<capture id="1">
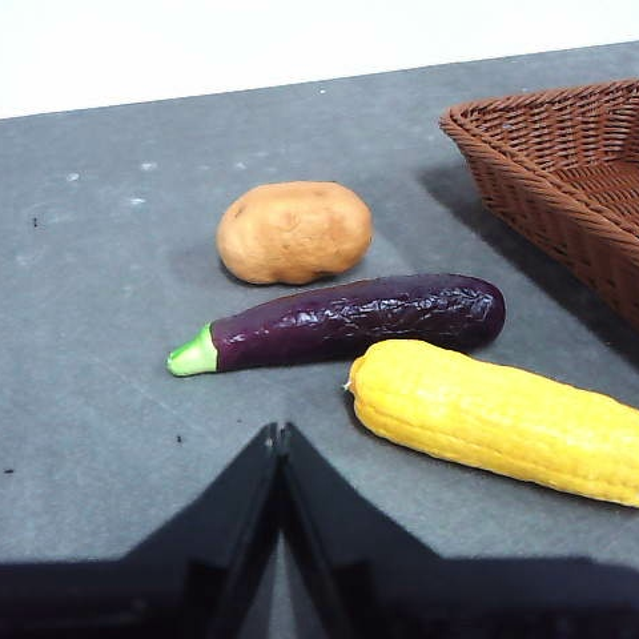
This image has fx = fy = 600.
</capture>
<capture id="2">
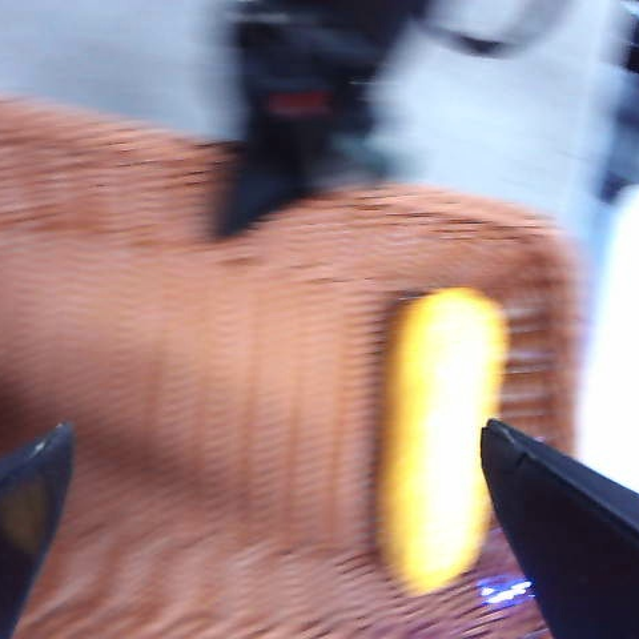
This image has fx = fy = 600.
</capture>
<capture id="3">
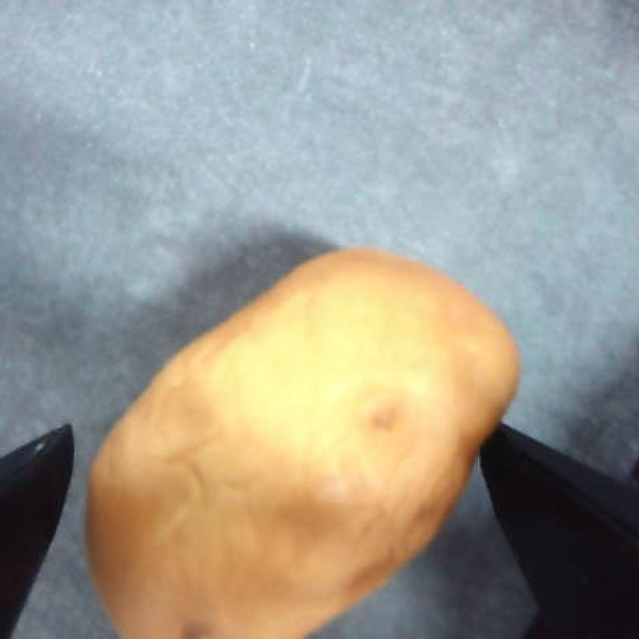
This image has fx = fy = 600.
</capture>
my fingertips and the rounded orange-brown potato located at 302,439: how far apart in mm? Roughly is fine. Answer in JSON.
{"estimate_mm": 28}
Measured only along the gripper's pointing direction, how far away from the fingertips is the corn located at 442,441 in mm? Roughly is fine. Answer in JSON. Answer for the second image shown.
{"estimate_mm": 138}
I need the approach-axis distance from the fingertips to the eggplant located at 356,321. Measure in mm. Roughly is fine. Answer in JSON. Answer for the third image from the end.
{"estimate_mm": 159}
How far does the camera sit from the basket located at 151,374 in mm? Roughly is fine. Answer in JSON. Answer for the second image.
{"estimate_mm": 296}
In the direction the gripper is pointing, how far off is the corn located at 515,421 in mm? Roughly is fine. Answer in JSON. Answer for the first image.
{"estimate_mm": 84}
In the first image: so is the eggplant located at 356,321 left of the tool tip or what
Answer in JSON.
{"estimate": false}
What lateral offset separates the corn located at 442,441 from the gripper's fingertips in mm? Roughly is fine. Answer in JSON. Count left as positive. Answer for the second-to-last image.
{"left_mm": -79}
